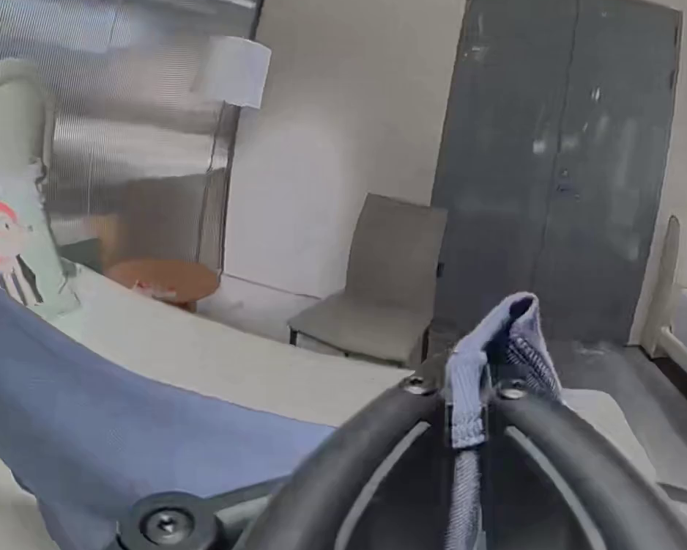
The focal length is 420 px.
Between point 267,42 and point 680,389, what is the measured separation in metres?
3.234

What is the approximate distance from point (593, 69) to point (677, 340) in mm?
1720

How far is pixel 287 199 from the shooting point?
2633mm

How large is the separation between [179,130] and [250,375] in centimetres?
185.8

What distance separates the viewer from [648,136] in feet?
6.459

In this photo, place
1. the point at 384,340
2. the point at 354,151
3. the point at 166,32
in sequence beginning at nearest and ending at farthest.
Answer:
the point at 384,340 → the point at 166,32 → the point at 354,151

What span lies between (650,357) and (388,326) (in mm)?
1811

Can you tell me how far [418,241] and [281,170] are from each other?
4.227 ft

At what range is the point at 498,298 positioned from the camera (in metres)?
2.521

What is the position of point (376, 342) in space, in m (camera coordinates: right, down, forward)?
(0.098, 0.217, 1.356)

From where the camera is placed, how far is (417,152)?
237.8 cm

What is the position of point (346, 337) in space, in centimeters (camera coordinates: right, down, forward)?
(0.3, 20.1, 136.2)

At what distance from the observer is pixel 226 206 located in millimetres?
2849

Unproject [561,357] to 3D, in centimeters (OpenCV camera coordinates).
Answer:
(121.2, 52.9, 217.4)

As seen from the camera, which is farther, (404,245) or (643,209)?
(643,209)

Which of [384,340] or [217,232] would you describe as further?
[217,232]

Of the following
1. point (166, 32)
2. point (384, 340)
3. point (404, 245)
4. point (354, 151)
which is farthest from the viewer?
point (354, 151)

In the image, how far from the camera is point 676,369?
5.838ft

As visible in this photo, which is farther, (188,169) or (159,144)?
(188,169)

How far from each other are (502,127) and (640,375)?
1.697m

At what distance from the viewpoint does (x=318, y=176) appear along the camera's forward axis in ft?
8.368

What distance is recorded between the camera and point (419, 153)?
2379 millimetres

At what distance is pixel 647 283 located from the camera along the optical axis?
7.023ft
